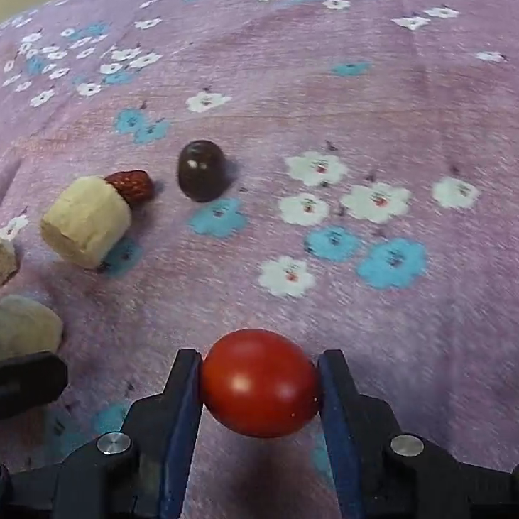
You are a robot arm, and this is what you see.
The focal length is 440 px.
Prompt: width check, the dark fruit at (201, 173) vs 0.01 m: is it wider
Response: yes

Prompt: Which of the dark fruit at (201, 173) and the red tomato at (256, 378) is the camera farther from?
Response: the dark fruit

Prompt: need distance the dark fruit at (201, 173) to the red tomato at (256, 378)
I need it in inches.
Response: ~4.3 in

